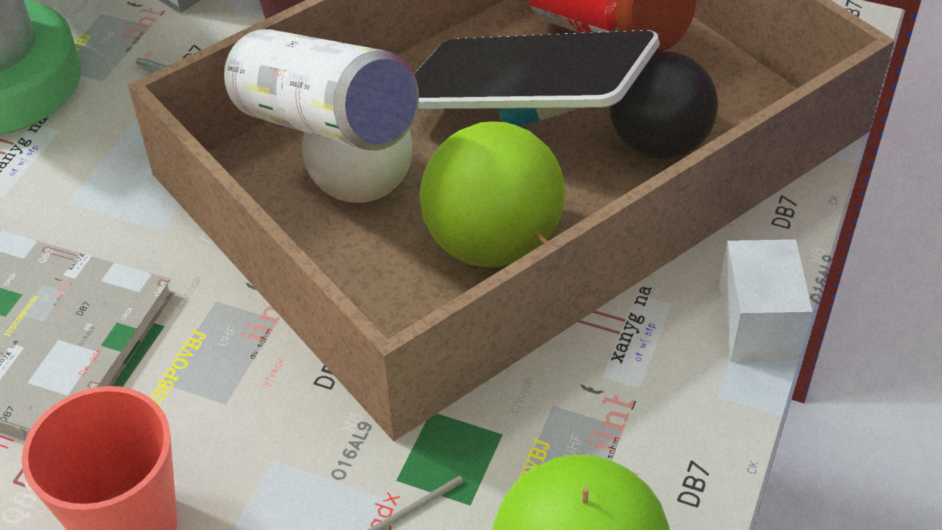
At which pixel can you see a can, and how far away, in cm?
[323, 87], 70.2 cm

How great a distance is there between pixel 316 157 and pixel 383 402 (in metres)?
0.170

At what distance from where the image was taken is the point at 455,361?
70.6 cm

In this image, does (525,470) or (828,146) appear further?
(828,146)

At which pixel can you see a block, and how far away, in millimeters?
[764,300], 719 millimeters

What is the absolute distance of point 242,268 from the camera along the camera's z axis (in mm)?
788

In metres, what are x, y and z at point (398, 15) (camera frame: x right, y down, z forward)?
(-0.048, -0.167, 0.897)

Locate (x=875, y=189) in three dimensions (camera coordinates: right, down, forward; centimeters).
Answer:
(61.3, -11.4, 203.3)

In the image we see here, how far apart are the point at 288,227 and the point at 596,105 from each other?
0.201 m

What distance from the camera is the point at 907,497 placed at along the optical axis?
1679 millimetres

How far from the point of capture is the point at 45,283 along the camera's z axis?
0.775 meters

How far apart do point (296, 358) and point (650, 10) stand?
0.311 m

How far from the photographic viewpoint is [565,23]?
2.941 ft

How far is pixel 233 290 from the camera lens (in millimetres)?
786

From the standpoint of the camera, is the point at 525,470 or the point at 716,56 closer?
the point at 525,470

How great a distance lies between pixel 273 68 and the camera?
74.5 centimetres

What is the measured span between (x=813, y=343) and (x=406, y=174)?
97.6 cm

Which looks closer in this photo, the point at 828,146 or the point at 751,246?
the point at 751,246

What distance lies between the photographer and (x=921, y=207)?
6.583 ft
